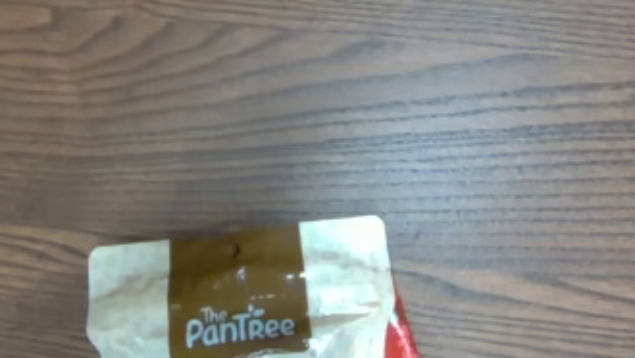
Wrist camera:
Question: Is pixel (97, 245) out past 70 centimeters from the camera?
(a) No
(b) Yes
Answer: (a) No

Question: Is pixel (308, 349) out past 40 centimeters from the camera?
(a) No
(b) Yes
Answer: (a) No

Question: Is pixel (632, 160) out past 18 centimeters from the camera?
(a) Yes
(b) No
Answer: (a) Yes

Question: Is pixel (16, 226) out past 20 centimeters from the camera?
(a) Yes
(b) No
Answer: (a) Yes

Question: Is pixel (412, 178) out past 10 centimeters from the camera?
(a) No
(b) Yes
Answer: (b) Yes

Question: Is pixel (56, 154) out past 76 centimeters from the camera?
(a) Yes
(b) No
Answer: (b) No

